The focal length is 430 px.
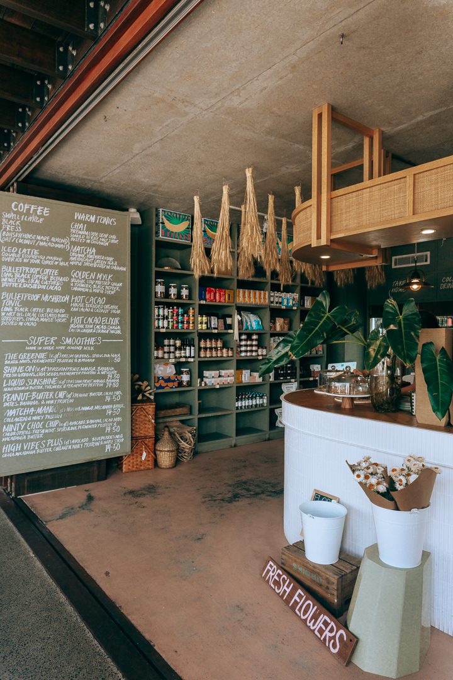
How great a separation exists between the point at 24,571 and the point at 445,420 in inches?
99.3

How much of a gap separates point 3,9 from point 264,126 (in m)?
1.60

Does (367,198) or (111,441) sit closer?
(367,198)

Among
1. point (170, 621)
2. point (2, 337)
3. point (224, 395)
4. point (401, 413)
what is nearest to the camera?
point (170, 621)

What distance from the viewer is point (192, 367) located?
518 cm

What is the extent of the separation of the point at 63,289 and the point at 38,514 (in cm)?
188

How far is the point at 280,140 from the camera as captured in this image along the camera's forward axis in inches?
123

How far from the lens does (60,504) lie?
3.57 m

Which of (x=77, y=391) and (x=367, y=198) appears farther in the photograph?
(x=77, y=391)

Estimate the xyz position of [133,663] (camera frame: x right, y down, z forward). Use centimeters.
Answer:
(-40, 137, 182)

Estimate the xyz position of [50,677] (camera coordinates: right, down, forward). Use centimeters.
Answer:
(-72, 138, 175)

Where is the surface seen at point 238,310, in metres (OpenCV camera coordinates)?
(0.16, -0.40, 5.80)

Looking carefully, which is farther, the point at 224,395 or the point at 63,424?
the point at 224,395

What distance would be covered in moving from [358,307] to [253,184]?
3.74 m

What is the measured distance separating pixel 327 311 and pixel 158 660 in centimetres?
199

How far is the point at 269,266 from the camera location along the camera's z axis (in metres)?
3.88

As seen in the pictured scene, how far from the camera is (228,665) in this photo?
1.81 meters

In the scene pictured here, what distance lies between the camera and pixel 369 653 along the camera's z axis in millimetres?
1776

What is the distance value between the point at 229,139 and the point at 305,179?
3.37ft

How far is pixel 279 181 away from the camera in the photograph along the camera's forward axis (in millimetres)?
3934

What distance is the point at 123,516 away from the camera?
10.9ft

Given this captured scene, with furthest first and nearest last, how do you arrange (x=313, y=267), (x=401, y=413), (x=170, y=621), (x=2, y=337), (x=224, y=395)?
(x=224, y=395)
(x=313, y=267)
(x=2, y=337)
(x=401, y=413)
(x=170, y=621)

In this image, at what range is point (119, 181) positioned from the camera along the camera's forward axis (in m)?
4.00
